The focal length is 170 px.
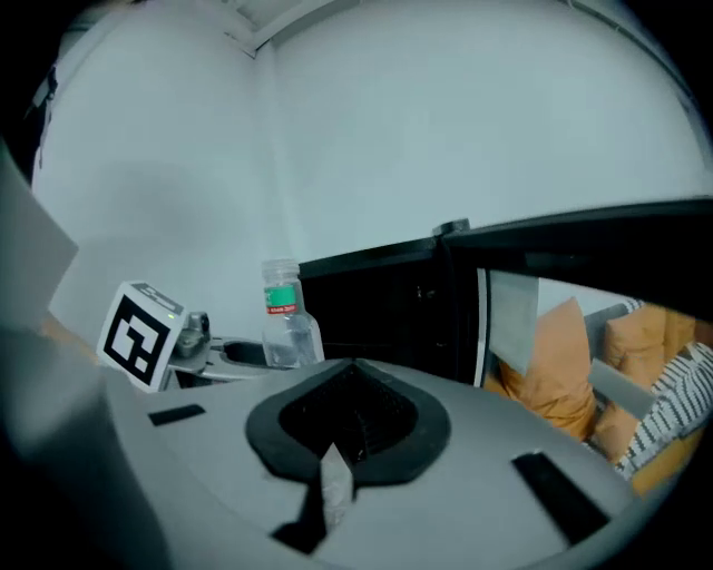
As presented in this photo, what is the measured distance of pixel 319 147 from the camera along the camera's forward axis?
59.5 cm

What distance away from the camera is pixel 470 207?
47.6 cm

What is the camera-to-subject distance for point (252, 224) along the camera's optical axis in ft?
2.203

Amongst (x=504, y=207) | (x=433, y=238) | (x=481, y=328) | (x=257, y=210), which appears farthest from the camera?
(x=257, y=210)

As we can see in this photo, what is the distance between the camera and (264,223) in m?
0.706

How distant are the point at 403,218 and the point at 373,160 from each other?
248 mm

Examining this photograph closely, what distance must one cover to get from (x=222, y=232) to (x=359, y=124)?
686 millimetres

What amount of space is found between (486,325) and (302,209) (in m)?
0.726

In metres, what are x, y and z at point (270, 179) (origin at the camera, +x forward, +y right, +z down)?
(0.663, -0.398, -0.457)

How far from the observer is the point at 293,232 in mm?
690

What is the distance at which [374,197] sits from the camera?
0.577m

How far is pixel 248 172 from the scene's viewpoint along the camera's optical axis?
2.147 feet

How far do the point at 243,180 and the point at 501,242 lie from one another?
3.038 feet

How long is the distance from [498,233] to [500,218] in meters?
0.523

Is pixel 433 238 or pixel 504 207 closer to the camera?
pixel 433 238

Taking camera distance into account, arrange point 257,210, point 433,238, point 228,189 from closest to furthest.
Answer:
point 433,238
point 228,189
point 257,210

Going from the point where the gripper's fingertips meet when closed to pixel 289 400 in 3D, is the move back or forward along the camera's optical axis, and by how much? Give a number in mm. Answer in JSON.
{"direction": "back", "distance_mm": 51}

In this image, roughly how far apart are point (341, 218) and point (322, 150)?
1.023 feet

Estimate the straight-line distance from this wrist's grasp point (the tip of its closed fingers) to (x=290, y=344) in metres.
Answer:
0.072

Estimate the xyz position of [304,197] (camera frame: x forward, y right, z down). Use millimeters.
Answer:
(659, -219, -345)

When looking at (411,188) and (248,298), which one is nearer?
(411,188)

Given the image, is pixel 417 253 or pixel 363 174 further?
pixel 363 174

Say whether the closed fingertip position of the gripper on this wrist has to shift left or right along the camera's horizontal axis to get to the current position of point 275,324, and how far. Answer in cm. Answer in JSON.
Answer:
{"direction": "left", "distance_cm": 7.2}

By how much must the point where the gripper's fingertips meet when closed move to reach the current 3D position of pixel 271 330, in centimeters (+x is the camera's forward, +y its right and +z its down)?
(4.5, -7.7, -0.2)

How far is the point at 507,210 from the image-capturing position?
430 mm

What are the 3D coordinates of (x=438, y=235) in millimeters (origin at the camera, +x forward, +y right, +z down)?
(226, 119, -63)

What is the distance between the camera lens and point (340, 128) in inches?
21.71
